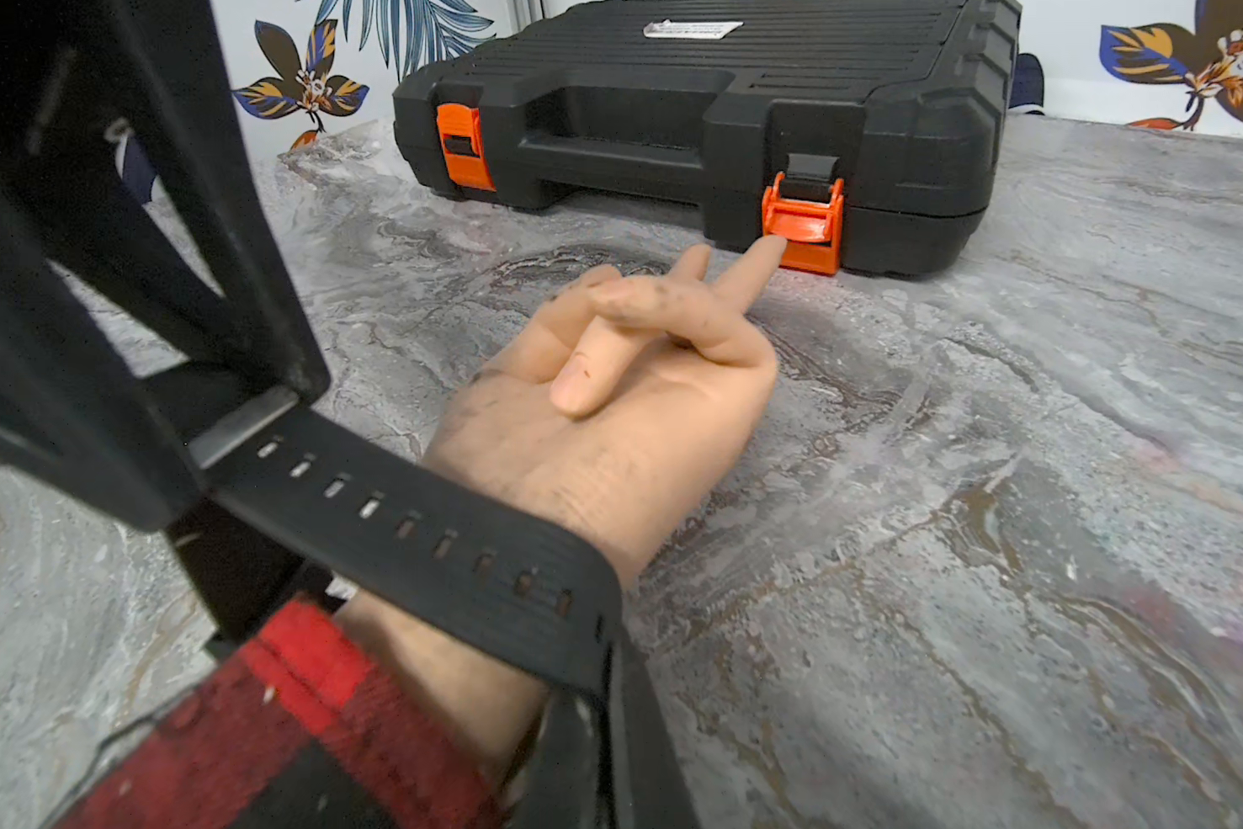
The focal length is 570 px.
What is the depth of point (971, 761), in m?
0.134
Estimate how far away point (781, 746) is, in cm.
14.0
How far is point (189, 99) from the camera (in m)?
0.084
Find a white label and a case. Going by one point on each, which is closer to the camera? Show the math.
White label: at (670, 29), depth ≈ 39.4 cm
Case: at (799, 113), depth ≈ 26.6 cm
Comparison: 26.6 < 39.4
Closer: case
